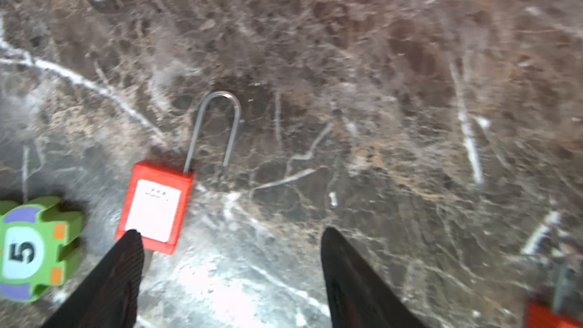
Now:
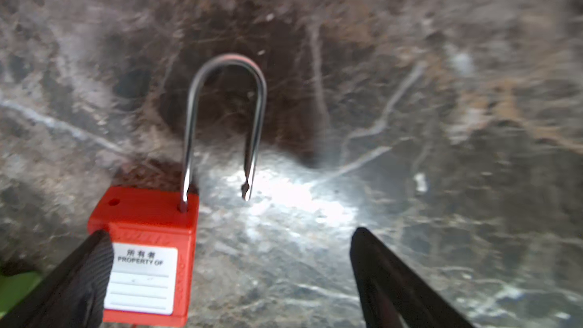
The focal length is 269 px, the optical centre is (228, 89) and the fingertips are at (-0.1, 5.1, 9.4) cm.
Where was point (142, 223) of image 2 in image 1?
[163, 171]
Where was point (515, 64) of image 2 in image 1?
[379, 135]
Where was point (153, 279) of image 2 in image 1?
[161, 212]
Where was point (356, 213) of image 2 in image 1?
[293, 213]
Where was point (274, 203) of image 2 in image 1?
[244, 193]
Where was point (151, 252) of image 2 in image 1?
[164, 192]
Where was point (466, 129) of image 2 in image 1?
[357, 168]
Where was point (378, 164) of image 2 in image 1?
[307, 179]
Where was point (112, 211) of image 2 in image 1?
[148, 163]
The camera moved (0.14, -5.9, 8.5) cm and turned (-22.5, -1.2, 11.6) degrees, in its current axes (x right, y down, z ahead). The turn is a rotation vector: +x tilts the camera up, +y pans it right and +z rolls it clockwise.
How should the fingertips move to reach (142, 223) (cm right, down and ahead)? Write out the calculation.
In image 1: (163, 171)
Lens distortion: small
Corrected for the turn = (163, 171) rotated by (22.5, 1.2, -11.6) degrees = (178, 74)
Disparity in y = 74 - 223 = -149 px
Pixels from centre = 74 - 89 = -15 px
Depth = (focal length * move down - pixels from centre * move ahead) / disparity = (269 * (-5.9) - (-15) * 8.5) / (-149) = (-1587.1 - (-127.5)) / (-149) = -1459.6 / (-149) = 9.8 cm
Right of the camera: about -3.1 cm
Down from the camera: about 4.6 cm
From the fingertips = (right, down, depth) - fingertips = (-3.1, 4.6, 9.8) - (-0.1, 5.1, 9.4) = (-3.0, -0.5, 0.4) cm
Is that point where the fingertips would close? maybe
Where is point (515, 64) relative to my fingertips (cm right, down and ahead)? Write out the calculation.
In image 1: (379, 135)
Lens distortion: small
Corrected for the turn = (379, 135) rotated by (22.5, 1.2, -11.6) degrees = (387, -5)
Disparity in x = 387 - 515 = -128 px
Pixels from centre = 387 - 228 = 159 px
Depth = (focal length * move right - pixels from centre * move ahead) / disparity = (269 * 0.14 - 159 * 8.5) / (-128) = (37.66 - 1351.5) / (-128) = -1313.84 / (-128) = 10.3 cm
Right of the camera = (x - centre x) * depth / focal length = (515 - 228) * 10.3 / 269 = 11.0 cm
Down from the camera = (y - centre y) * depth / focal length = (64 - 89) * 10.3 / 269 = -1.0 cm
From the fingertips = (right, down, depth) - fingertips = (11.0, -1.0, 10.3) - (-0.1, 5.1, 9.4) = (11.1, -6.1, 0.9) cm
Is that point where the fingertips would close? no
